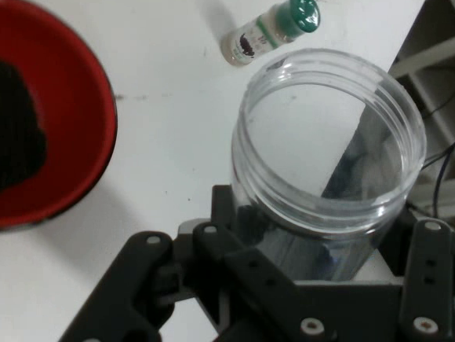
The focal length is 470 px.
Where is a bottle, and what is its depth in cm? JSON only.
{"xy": [291, 19], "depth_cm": 41.5}
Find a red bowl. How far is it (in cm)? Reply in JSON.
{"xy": [63, 74], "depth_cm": 34.5}
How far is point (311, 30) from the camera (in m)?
0.423
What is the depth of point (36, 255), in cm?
34.2
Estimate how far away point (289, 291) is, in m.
0.105
